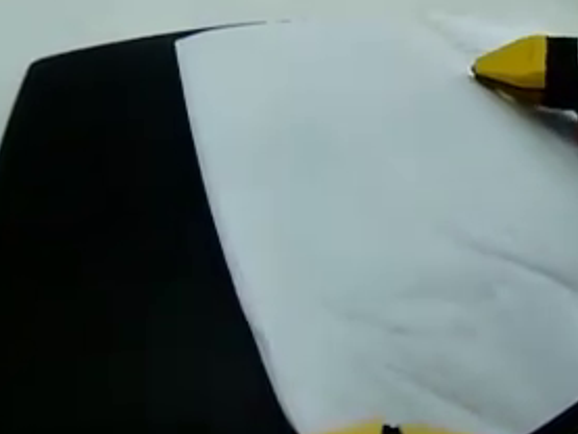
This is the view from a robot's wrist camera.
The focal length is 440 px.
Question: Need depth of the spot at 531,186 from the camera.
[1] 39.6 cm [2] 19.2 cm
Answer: [2]

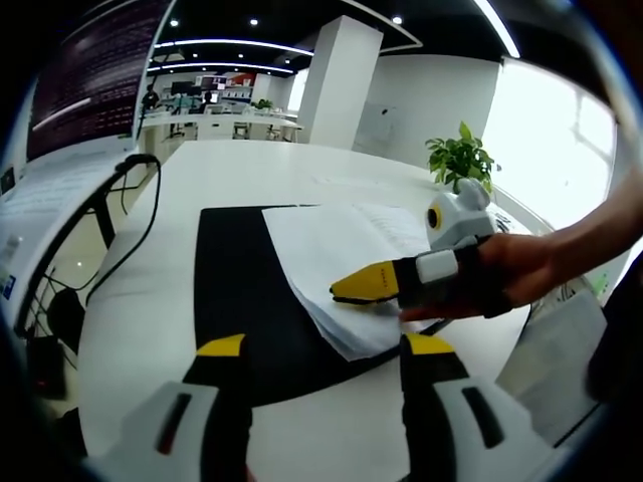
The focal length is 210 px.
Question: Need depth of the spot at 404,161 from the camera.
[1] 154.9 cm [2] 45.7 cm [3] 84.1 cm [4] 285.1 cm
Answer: [4]

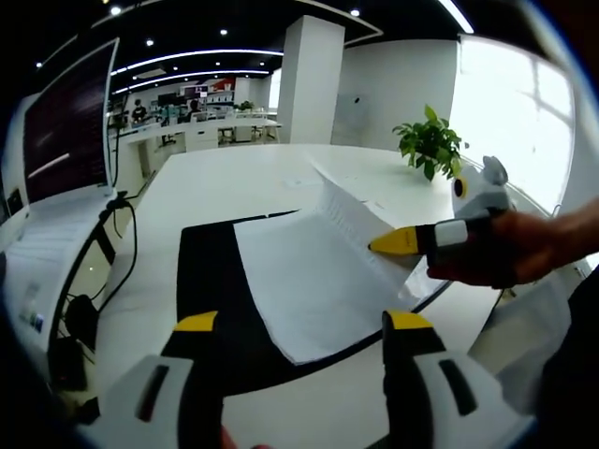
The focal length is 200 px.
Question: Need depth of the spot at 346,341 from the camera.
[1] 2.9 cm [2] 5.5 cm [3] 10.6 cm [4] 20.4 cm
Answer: [4]

